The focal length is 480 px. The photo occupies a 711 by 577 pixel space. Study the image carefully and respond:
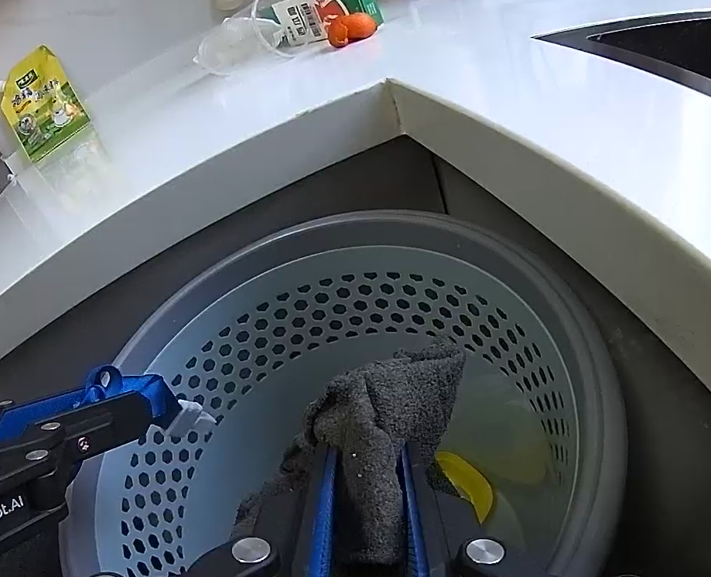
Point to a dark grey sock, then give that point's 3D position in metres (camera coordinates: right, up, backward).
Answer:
(377, 518), at (0.005, -0.049, -0.093)

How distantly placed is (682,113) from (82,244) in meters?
0.300

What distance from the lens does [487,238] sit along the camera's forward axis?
21.5 centimetres

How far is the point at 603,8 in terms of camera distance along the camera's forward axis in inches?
11.48

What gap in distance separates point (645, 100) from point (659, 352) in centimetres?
10.0

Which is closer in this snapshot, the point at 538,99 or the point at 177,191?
the point at 538,99

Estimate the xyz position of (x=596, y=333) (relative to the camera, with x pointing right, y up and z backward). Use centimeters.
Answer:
(9.0, -1.5, -16.1)

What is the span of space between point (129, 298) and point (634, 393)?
0.278 metres

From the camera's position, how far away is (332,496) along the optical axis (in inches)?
3.74

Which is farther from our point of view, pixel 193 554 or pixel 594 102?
pixel 193 554

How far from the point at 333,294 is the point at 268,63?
0.255m

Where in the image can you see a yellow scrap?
(466,480)

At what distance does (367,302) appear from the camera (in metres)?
0.303

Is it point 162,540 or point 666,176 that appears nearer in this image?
point 666,176

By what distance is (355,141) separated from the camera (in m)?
0.267

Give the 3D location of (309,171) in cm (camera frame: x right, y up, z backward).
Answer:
(-2.7, 6.8, -26.9)

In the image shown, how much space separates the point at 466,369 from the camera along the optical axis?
295mm

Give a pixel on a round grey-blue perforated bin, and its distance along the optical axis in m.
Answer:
[593, 364], 0.152 m

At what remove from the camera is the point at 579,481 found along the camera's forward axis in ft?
0.423

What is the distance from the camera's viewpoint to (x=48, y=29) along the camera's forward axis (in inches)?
22.94
